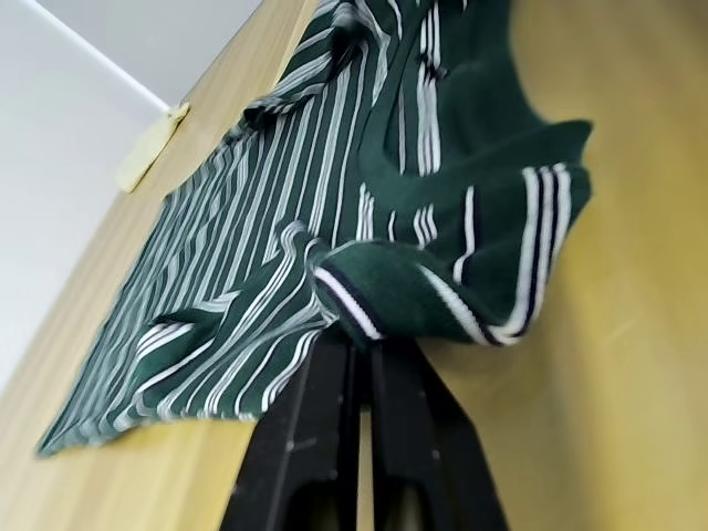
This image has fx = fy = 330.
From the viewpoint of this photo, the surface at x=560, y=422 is 87mm away.
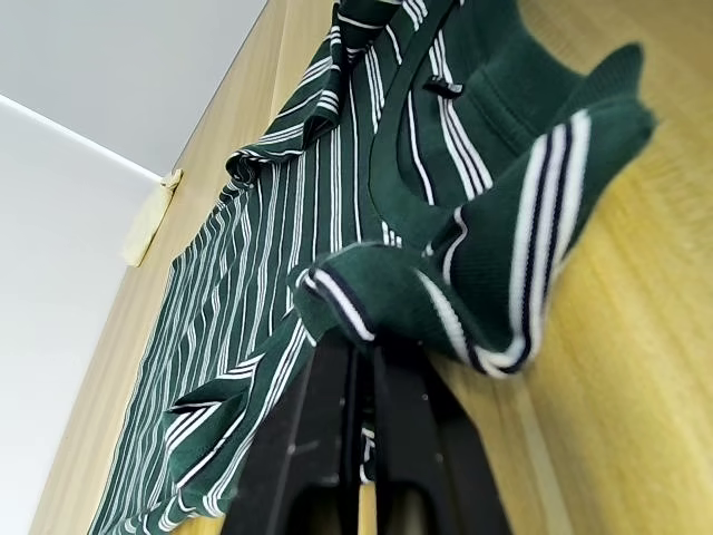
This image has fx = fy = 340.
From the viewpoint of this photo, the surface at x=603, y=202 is 89mm away.
